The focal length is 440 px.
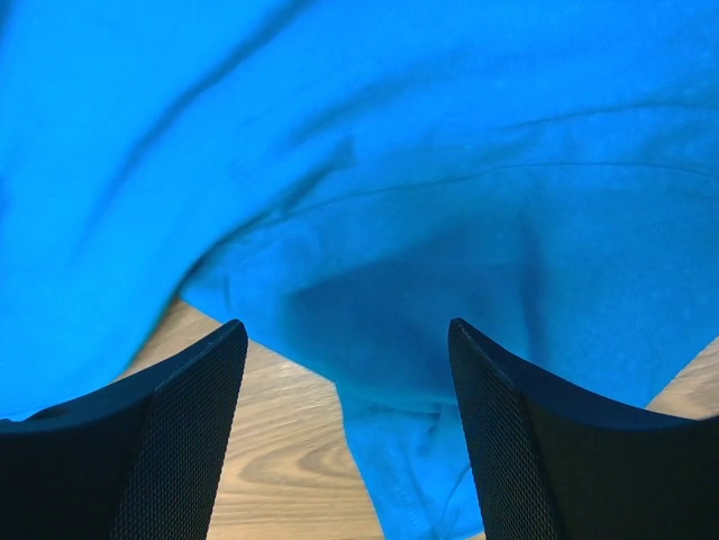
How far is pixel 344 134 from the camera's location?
154 mm

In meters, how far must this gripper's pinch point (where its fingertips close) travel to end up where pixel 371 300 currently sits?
0.025

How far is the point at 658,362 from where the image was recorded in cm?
14.7

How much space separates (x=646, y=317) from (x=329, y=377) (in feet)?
0.389

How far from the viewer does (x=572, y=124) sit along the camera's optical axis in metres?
0.134

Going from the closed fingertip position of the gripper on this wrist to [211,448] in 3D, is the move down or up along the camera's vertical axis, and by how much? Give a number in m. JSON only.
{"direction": "down", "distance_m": 0.028}

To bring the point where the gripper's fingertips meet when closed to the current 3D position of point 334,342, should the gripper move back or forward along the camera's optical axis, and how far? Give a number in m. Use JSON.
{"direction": "forward", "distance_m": 0.031}

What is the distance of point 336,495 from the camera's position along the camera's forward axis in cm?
20.4

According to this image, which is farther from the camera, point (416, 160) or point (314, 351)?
point (314, 351)

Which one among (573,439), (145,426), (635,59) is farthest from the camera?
(635,59)

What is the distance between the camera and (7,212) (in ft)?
0.681

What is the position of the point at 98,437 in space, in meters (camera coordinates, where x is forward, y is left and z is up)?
(0.068, 0.041, -0.026)

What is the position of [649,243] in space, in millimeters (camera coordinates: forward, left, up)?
(137, -90, 9)

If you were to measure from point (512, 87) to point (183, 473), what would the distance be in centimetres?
14.0

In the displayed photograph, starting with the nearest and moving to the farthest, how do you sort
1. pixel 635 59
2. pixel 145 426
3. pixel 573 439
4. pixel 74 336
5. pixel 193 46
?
pixel 573 439 → pixel 145 426 → pixel 635 59 → pixel 193 46 → pixel 74 336

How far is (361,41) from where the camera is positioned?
144 millimetres

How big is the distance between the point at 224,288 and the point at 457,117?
114 mm

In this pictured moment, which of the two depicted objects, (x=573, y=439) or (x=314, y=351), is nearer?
(x=573, y=439)

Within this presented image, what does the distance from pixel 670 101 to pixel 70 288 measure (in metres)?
0.251

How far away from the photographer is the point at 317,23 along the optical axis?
0.479 feet

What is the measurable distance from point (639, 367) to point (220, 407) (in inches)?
5.41

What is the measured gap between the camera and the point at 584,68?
0.129 metres

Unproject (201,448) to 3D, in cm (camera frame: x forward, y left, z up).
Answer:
(11.1, 4.1, -4.4)

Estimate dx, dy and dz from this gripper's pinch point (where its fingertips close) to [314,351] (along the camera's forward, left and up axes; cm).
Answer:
(3.5, 1.4, -1.3)

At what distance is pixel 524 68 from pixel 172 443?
13.9cm

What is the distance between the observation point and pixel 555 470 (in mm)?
69

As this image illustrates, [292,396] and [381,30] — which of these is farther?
[292,396]
